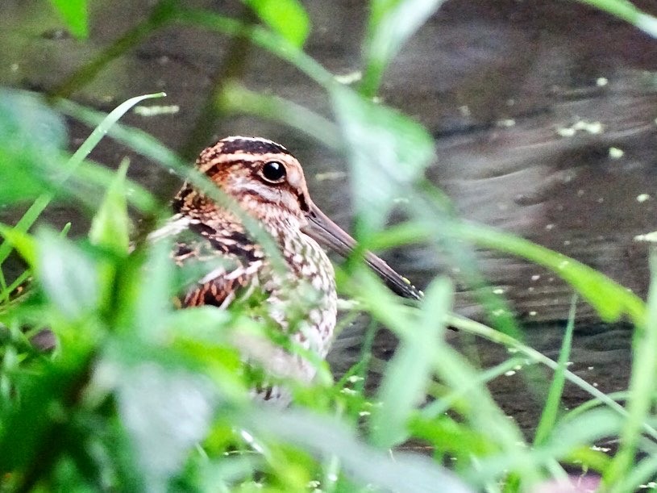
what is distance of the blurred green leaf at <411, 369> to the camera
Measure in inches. 19.6in
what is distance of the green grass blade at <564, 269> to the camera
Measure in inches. 19.3in
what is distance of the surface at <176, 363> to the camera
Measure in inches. 16.9in
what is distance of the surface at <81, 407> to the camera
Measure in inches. 17.6in
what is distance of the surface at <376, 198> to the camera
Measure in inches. 16.6in
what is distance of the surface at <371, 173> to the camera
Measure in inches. 16.7in
